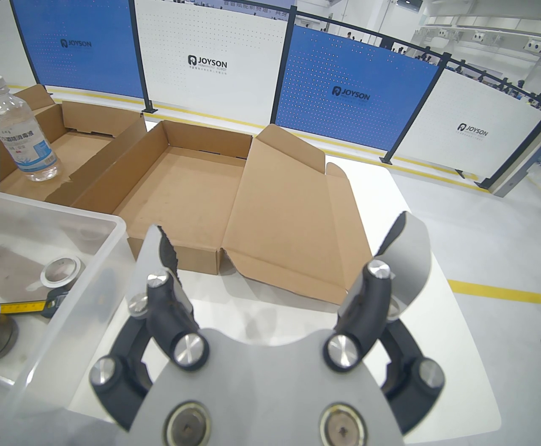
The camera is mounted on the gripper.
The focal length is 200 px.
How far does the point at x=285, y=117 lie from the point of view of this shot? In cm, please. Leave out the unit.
231
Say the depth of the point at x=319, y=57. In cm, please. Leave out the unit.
187
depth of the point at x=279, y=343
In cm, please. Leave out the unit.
25
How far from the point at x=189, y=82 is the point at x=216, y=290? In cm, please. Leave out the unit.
259
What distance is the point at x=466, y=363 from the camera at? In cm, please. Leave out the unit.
27
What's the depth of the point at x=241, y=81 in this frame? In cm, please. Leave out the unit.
211
